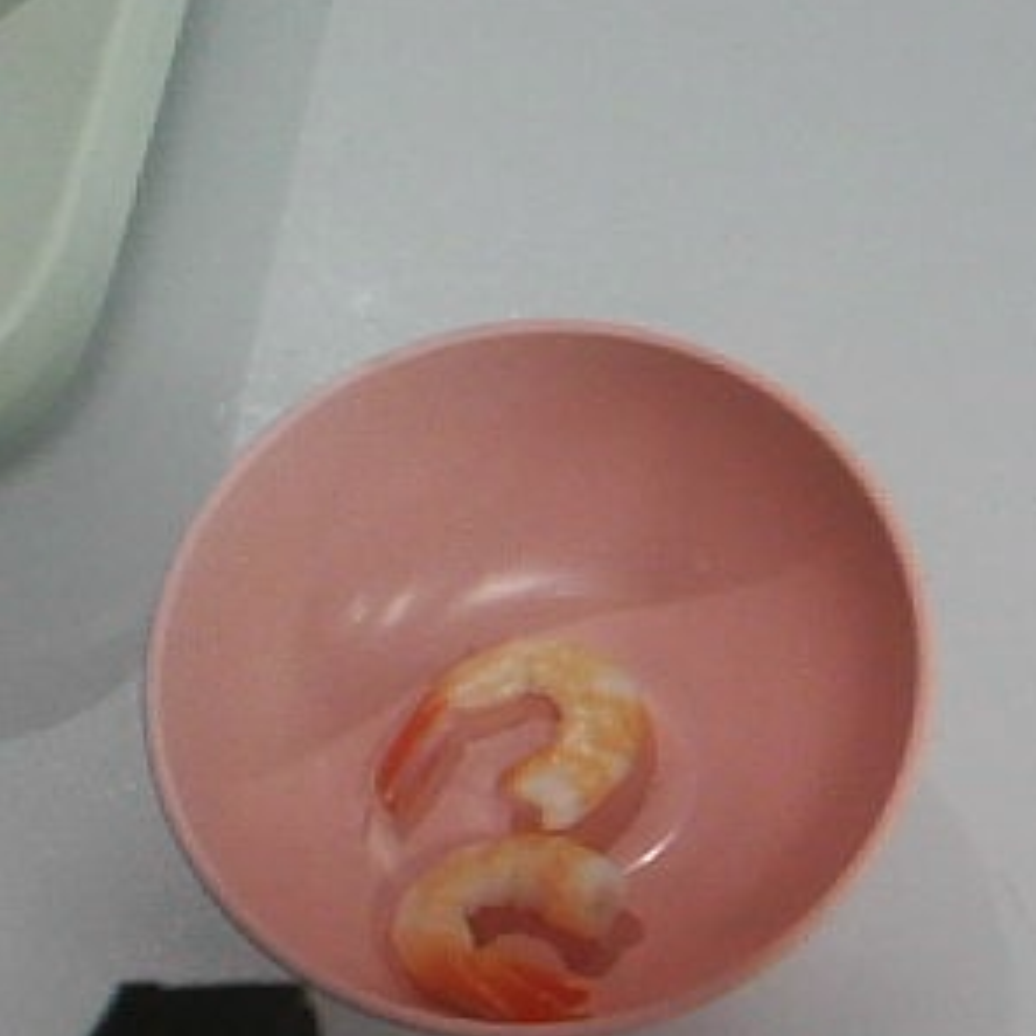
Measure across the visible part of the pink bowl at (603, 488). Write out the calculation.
Real size ≈ 13.3 cm
Edges: (148, 680), (925, 680)
Size in pixels = 925 − 148 = 777 px
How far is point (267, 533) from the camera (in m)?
0.32
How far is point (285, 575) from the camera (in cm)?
32.4
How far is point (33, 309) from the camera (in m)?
0.33
